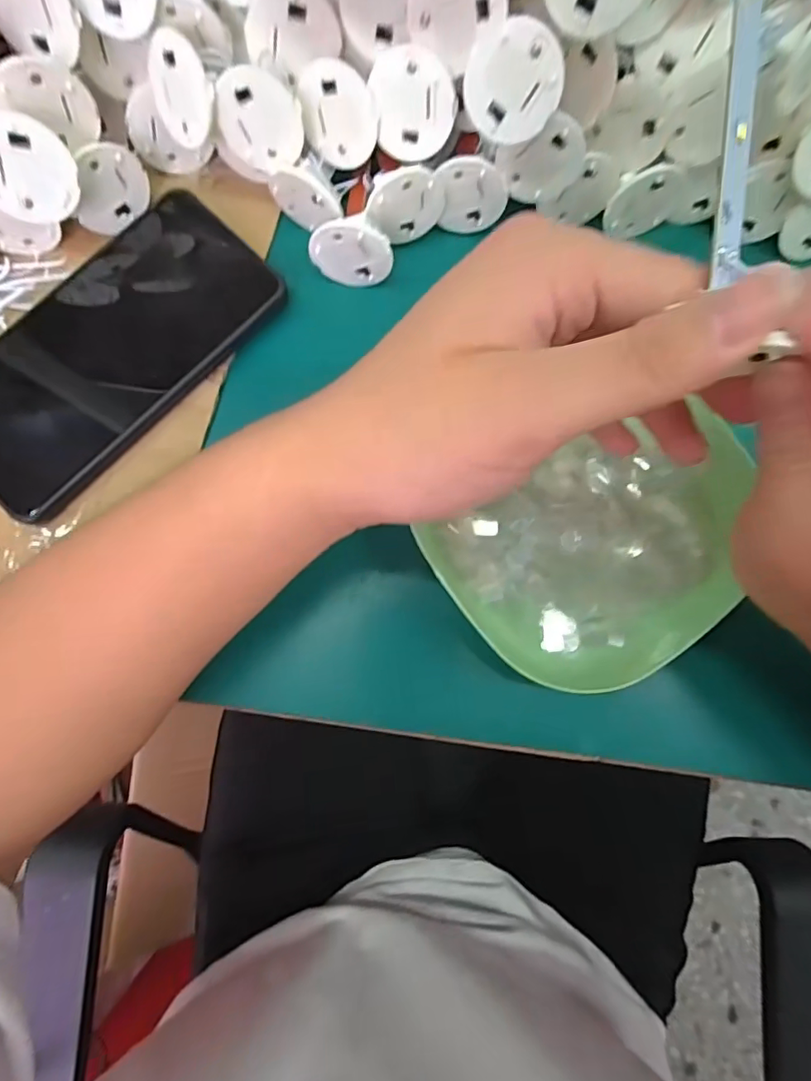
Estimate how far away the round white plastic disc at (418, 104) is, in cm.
22.9
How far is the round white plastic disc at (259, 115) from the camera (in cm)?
23.3
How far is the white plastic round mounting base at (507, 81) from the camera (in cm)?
21.3
